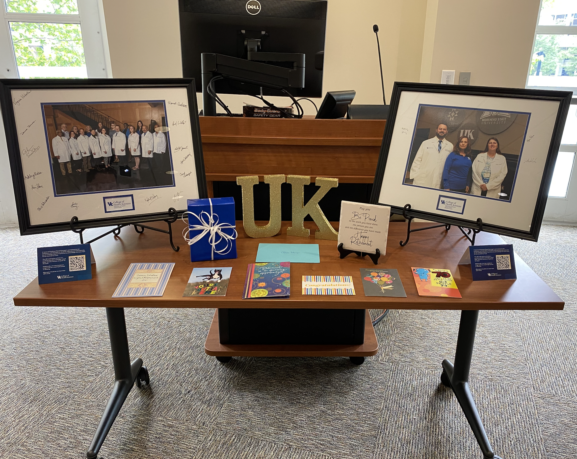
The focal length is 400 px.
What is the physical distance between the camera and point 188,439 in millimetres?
1438

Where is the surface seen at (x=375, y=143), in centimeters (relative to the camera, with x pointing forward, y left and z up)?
(146, -32, 31)

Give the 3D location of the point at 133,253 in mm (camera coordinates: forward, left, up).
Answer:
(1262, 487, -77)

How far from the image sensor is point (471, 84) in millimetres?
2641

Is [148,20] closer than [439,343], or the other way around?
[439,343]

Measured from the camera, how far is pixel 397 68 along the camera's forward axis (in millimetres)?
3154

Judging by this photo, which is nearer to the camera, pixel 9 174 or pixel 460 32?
pixel 460 32

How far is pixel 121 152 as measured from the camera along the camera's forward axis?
47.4 inches

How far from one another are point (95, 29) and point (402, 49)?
7.73 feet

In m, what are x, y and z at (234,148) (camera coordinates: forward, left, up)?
(1.49, 0.20, 0.30)

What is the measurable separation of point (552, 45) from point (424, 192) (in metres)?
2.86

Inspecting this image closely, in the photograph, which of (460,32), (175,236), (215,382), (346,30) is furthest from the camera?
(346,30)

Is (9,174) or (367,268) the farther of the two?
(9,174)

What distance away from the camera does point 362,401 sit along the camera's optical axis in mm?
1607

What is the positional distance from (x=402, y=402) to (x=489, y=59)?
2.20 meters

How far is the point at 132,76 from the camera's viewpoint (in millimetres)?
3107

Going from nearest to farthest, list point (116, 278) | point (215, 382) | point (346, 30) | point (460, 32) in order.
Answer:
1. point (116, 278)
2. point (215, 382)
3. point (460, 32)
4. point (346, 30)

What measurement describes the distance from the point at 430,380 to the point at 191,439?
1.00 m

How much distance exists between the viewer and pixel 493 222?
3.84 ft

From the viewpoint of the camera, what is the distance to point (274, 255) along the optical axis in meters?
1.24

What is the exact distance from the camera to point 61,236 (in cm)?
308

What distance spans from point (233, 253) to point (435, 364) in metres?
1.15

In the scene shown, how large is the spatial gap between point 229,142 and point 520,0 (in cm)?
222
